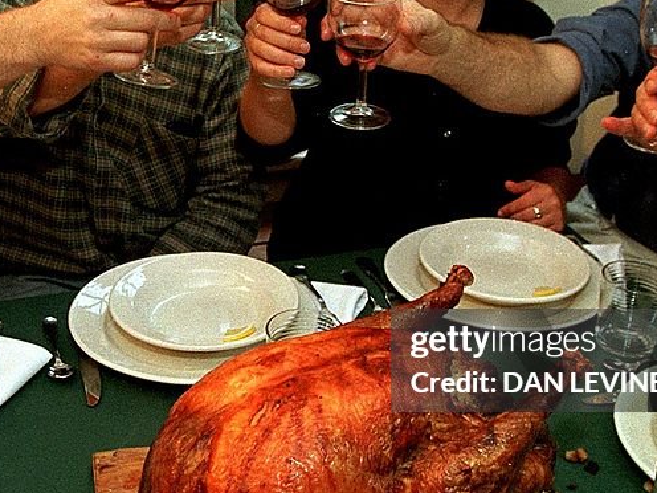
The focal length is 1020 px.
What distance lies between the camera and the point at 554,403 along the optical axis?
113 centimetres

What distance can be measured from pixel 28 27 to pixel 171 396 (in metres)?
0.69

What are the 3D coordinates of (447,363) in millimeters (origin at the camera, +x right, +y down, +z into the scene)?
(128, 127, 1128)

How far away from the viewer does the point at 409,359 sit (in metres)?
1.13

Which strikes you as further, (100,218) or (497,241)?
(100,218)

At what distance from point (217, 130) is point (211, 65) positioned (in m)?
0.15

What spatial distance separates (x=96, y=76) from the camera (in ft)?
6.71

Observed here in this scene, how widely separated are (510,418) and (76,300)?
2.50 ft

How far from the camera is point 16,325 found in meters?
1.54

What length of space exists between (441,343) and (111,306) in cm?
57

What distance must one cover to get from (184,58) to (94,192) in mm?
361

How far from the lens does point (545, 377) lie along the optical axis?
1.17 m

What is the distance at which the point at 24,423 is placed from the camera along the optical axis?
1.34 metres

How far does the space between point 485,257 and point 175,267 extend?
0.54 meters

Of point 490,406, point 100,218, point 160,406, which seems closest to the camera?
point 490,406

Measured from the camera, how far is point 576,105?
2242 millimetres

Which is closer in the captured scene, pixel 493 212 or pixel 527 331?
pixel 527 331

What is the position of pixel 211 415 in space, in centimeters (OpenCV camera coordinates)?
(-13, 18, 110)

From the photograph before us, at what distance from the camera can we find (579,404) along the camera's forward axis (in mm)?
1427

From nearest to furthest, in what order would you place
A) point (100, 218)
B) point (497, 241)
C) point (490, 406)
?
point (490, 406), point (497, 241), point (100, 218)

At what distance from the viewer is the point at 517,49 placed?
214 centimetres

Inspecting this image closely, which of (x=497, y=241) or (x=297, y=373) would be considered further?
(x=497, y=241)

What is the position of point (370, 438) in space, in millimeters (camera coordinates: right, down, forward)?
(42, 196, 1061)
